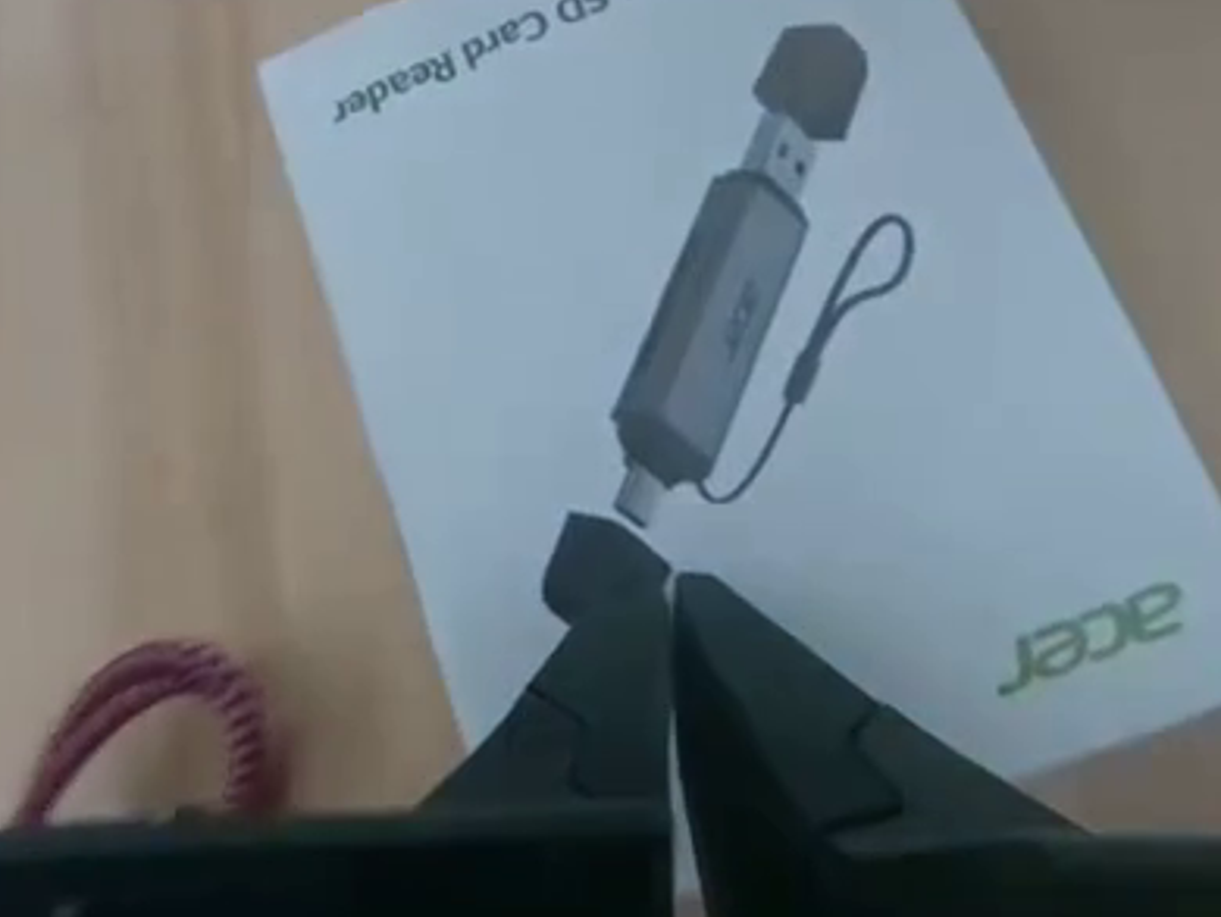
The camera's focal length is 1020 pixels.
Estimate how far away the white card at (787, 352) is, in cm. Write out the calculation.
Physical size ≈ 9.0 cm
Edges: (396, 505), (1082, 238)
Size in the image = sqrt((1082 - 396)^2 + (505 - 238)^2) = 736 px
Distance from the camera = focal length * physical size / size in the image = 1020 * 9.0 / 736 = 12.5 cm
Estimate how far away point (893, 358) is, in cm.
11.9
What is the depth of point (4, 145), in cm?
15.8
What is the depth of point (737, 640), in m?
0.09
